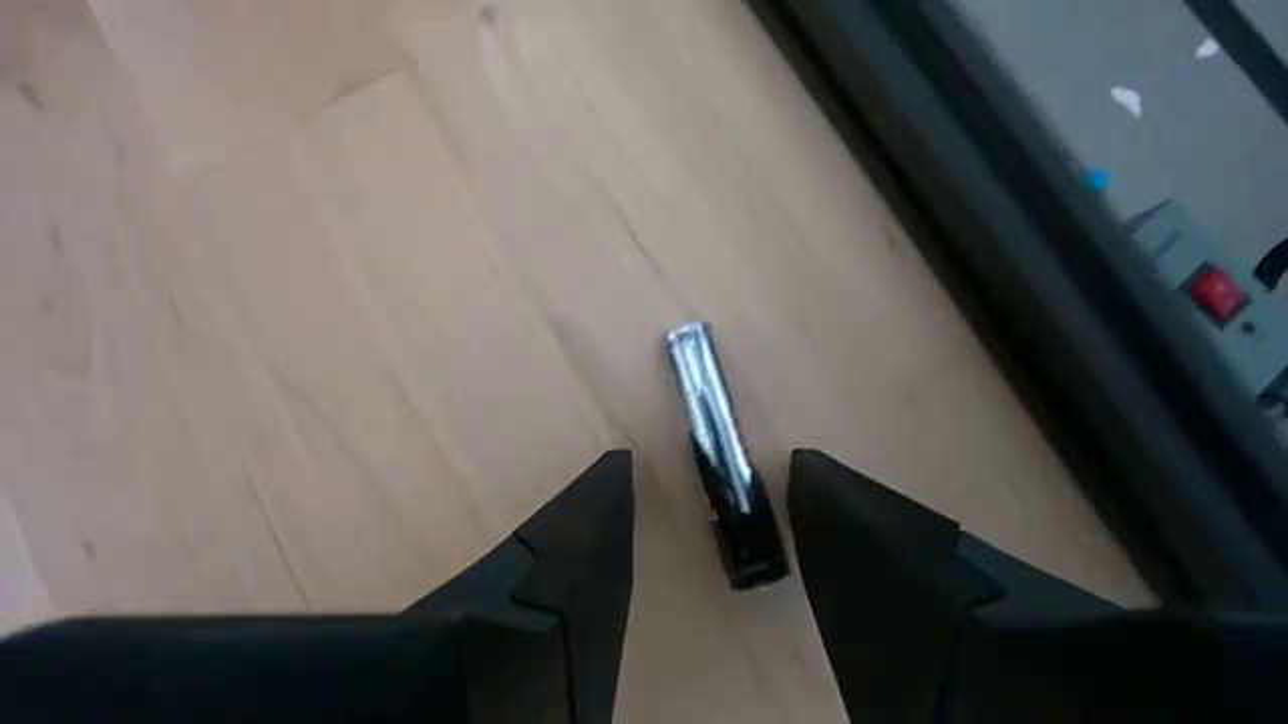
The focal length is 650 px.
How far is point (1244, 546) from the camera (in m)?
0.096
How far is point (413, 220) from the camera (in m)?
0.119
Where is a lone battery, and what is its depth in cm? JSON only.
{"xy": [719, 453], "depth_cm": 10.6}
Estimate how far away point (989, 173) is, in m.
0.105
